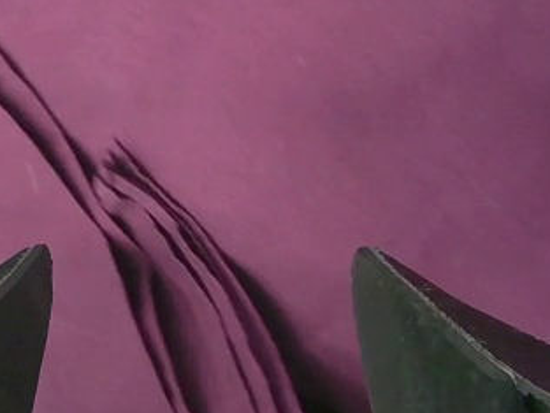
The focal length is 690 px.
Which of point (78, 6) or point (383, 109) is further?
point (78, 6)

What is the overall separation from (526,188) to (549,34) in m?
0.043

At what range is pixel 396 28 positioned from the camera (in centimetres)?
20.1

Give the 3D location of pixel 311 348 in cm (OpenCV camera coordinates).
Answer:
(1.4, 5.5, 27.6)

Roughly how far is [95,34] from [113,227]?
8.9 centimetres

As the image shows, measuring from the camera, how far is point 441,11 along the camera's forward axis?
7.49 inches

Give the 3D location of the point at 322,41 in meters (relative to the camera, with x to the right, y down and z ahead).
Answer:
(0.015, -0.052, 0.218)

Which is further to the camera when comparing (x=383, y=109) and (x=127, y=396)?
(x=127, y=396)

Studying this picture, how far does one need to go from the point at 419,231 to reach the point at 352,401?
0.278ft

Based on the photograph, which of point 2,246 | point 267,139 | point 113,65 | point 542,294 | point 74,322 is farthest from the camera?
point 2,246

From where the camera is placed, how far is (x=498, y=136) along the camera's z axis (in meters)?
0.194

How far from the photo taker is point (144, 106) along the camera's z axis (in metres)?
0.287

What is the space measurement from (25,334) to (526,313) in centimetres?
14.7

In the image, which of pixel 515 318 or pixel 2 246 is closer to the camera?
pixel 515 318

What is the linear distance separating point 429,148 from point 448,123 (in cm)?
1.1

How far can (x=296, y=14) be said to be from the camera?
0.221 m

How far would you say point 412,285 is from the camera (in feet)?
0.391

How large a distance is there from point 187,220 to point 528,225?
14.4cm

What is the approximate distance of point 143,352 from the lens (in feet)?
0.929

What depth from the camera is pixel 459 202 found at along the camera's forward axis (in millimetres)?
209

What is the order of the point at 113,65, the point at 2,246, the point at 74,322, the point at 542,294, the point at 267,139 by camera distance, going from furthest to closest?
the point at 2,246 > the point at 74,322 > the point at 113,65 > the point at 267,139 > the point at 542,294

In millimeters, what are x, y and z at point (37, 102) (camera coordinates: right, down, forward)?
(-120, -52, 338)

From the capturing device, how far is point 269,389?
0.829ft
